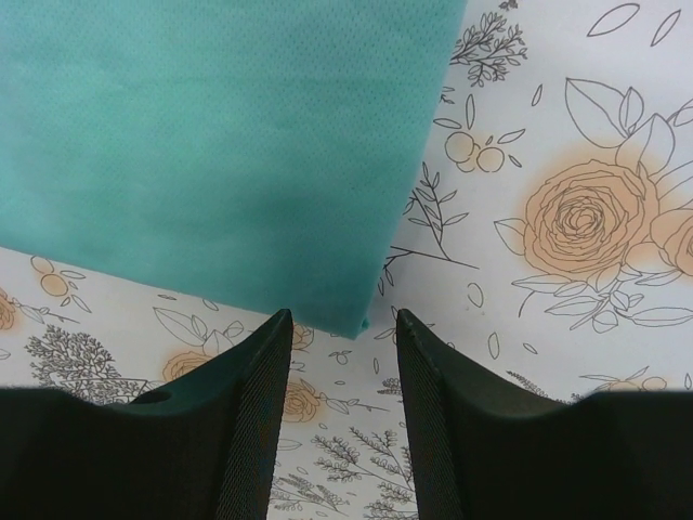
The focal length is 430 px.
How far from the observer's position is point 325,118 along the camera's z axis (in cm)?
11.6

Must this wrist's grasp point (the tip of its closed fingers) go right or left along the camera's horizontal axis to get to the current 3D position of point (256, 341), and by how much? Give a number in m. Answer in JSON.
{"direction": "left", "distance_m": 0.022}

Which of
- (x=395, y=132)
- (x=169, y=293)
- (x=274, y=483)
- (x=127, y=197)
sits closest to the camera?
(x=395, y=132)

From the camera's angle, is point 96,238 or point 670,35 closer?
point 670,35

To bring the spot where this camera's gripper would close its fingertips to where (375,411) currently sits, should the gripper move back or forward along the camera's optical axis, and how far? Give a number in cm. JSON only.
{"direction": "forward", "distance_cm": 4.1}

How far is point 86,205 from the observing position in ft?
0.474

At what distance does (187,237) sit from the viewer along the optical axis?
0.473 feet

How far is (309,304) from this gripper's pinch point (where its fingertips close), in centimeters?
1.4

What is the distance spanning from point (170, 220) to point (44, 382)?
141mm

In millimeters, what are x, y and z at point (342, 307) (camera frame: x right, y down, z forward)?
(-1, 15, 152)

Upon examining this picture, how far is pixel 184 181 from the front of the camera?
13.1cm

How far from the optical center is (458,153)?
133 mm

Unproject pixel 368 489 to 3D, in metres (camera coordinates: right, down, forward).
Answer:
(0.011, 0.115, 0.218)

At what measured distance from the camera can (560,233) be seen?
14.0cm

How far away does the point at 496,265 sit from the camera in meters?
0.149

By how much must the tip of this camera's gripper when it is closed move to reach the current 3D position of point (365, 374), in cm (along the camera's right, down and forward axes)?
(0.9, 2.7, 3.2)

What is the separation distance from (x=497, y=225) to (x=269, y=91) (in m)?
0.084

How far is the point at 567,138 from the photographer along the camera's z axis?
0.126 m

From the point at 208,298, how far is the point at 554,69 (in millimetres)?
136

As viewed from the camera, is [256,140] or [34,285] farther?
[34,285]

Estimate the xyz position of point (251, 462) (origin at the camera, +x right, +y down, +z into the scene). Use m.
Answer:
(-0.020, 0.041, 0.087)

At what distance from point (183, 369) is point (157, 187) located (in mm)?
96

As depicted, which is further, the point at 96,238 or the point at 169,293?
the point at 169,293

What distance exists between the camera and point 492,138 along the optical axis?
0.129 m

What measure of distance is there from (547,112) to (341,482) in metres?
0.193

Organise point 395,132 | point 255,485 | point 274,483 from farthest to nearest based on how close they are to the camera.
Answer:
point 274,483
point 395,132
point 255,485

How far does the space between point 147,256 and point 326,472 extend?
0.460ft
